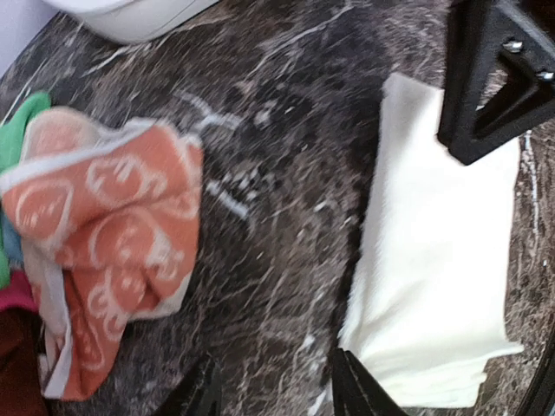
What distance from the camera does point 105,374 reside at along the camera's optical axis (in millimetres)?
177

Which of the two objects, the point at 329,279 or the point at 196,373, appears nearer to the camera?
the point at 196,373

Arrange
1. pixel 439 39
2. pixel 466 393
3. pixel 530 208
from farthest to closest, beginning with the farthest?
1. pixel 439 39
2. pixel 530 208
3. pixel 466 393

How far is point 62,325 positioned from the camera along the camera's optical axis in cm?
16.3

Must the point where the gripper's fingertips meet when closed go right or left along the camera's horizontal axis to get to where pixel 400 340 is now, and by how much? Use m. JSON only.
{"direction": "right", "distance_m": 0.078}

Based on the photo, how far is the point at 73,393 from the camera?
159 mm

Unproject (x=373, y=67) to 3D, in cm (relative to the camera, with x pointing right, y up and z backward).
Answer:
(9.3, 12.8, -23.7)

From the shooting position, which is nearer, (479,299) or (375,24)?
(479,299)

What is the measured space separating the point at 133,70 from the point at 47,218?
0.173m

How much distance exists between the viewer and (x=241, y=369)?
183 mm

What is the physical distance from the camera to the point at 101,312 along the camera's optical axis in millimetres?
165

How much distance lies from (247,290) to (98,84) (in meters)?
0.242

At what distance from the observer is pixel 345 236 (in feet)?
0.667

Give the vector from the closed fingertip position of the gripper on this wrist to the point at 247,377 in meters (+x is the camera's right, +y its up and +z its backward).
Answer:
(-0.018, -0.062, -0.089)

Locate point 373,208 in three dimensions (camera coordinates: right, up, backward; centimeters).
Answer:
(6.9, 0.0, -19.1)

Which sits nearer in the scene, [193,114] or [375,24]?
[193,114]

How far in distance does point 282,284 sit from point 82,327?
0.156 metres

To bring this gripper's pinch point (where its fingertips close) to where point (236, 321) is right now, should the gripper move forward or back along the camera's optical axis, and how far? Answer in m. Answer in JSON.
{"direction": "forward", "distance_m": 0.099}

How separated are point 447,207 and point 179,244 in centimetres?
19.0

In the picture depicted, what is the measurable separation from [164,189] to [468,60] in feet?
0.575

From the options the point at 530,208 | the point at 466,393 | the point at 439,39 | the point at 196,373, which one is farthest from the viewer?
the point at 439,39

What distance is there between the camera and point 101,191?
150mm

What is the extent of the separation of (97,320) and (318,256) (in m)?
0.158

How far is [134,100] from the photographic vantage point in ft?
0.775

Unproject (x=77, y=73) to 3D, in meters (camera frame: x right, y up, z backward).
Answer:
(-0.207, 0.146, -0.250)

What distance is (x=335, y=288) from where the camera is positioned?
19.5cm

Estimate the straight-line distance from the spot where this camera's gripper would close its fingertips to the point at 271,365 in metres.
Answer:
0.105
